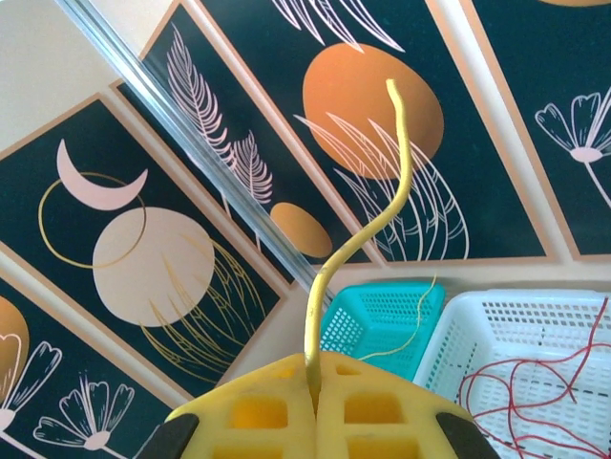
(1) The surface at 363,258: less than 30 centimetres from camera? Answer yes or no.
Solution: no
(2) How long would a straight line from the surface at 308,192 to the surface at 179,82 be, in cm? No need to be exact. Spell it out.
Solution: thirty-four centimetres
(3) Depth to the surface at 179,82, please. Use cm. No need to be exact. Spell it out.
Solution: seventy-five centimetres
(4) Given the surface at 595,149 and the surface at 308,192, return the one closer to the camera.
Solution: the surface at 595,149
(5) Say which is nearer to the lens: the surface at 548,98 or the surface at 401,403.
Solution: the surface at 401,403
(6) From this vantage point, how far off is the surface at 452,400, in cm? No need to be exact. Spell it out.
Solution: fifty-seven centimetres
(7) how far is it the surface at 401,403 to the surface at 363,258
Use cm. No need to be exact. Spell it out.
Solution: seventy-nine centimetres
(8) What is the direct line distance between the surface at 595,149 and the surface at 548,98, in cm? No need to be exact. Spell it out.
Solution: eight centimetres
